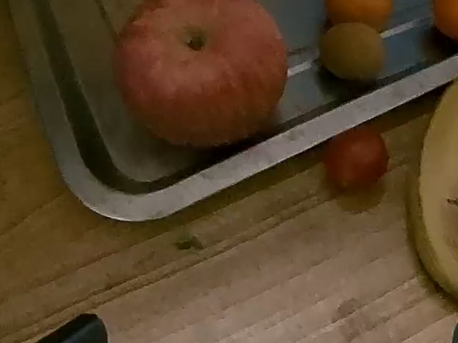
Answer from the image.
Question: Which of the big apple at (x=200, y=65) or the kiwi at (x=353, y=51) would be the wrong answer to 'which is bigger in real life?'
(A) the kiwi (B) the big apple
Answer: (A) the kiwi

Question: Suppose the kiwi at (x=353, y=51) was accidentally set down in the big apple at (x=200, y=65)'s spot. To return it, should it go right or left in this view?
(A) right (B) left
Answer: (A) right

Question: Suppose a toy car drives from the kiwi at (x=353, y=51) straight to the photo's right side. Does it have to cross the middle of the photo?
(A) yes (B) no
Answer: (B) no

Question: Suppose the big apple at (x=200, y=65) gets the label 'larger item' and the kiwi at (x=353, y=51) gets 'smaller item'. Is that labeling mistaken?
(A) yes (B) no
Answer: (B) no

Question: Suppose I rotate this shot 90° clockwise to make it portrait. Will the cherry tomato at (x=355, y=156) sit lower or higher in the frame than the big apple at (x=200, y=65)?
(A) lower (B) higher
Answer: (A) lower

